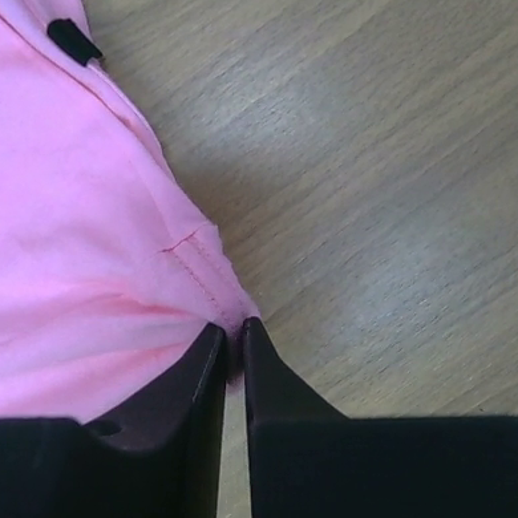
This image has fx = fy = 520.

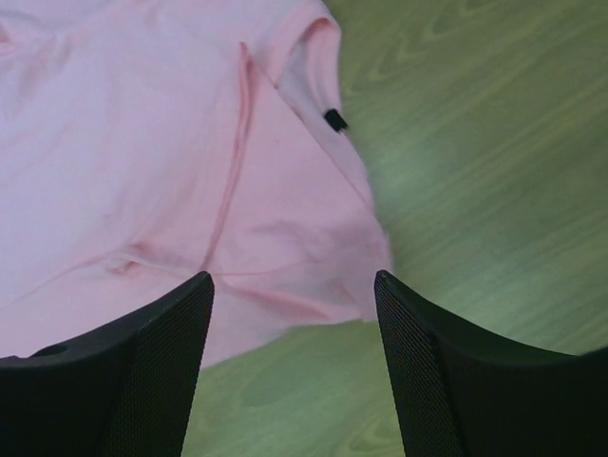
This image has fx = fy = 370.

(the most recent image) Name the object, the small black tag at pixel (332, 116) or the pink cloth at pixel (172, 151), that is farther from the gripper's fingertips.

The pink cloth

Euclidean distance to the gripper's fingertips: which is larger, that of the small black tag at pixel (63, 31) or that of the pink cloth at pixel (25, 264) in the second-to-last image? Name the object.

The small black tag

